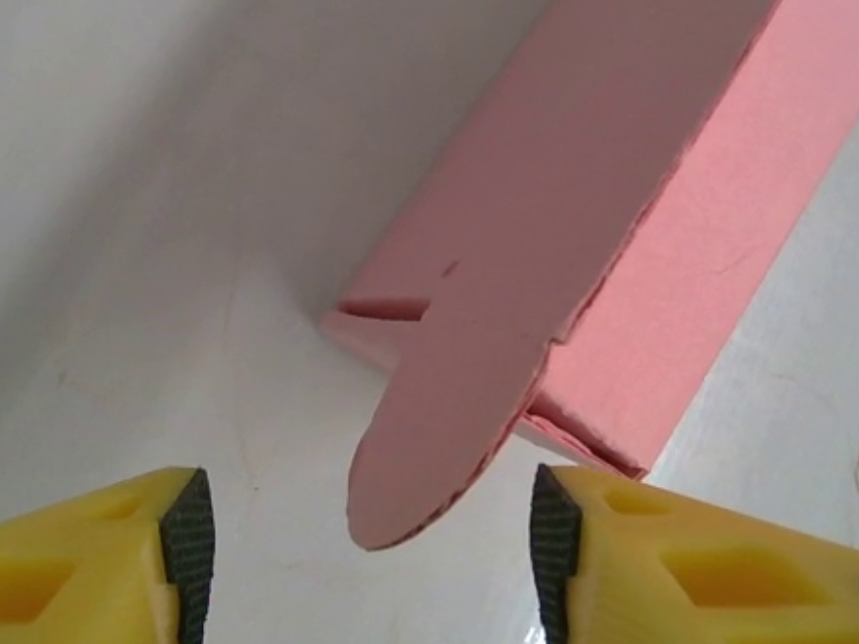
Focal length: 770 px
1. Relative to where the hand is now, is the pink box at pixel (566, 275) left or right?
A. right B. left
A
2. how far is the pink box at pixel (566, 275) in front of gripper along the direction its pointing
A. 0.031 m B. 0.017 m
B
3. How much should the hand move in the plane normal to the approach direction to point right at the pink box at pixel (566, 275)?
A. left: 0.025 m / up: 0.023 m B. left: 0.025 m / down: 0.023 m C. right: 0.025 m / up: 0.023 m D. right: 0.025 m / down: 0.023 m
C
